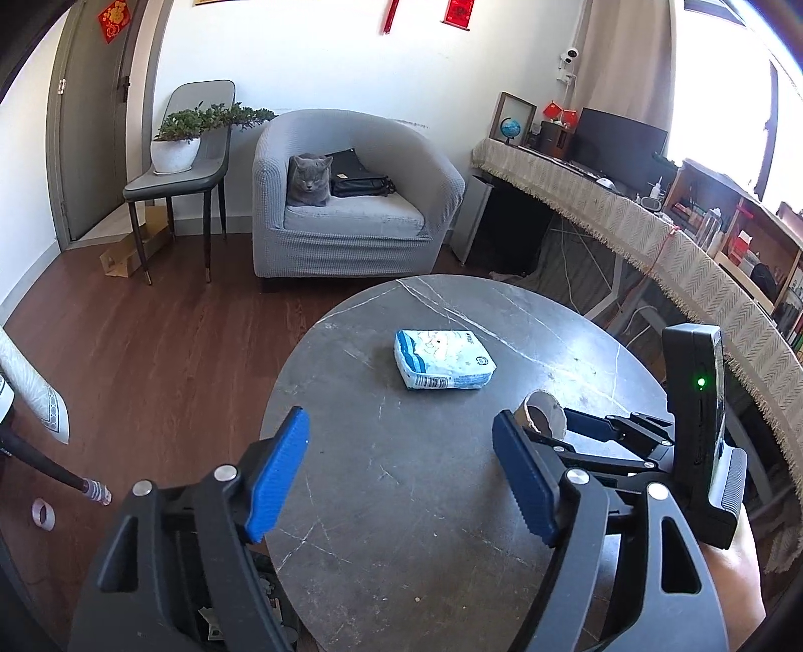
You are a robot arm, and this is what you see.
The span of the blue-and-white tissue pack at <430, 358> along its longest direction is eighty millimetres.
Looking through the camera, the blue-and-white tissue pack at <430, 358> is about two hundred forty-three millimetres away.
The direct distance between the blue-and-white tissue pack at <430, 358> and the bag at <350, 179> works out to one thousand six millimetres.
